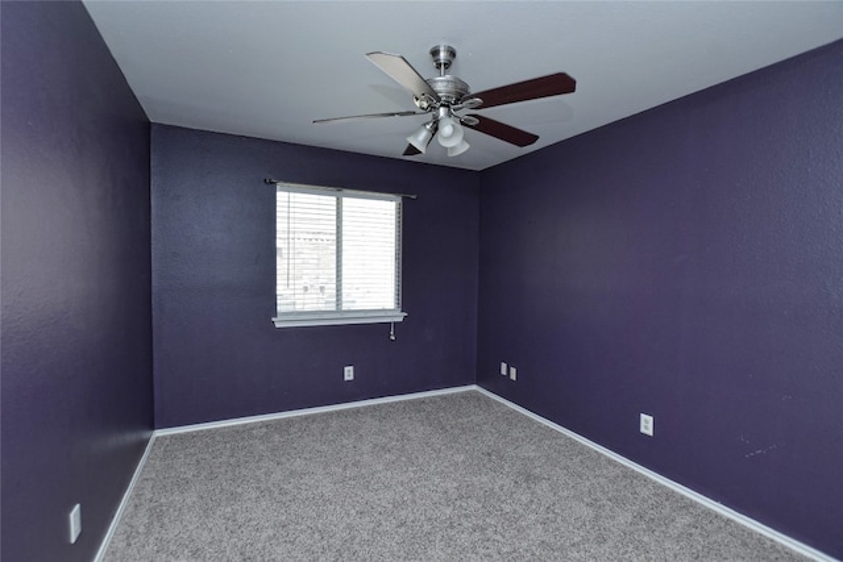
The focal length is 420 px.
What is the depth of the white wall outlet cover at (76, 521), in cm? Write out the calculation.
Edge pixels: (74, 505), (75, 542)
Actual span ≈ 13.6 cm
Span in pixels = √((75 - 74)² + (542 - 505)²) = 37 px
Depth = focal length · actual span / span in pixels = 420 · 13.6 / 37 = 154.4 cm
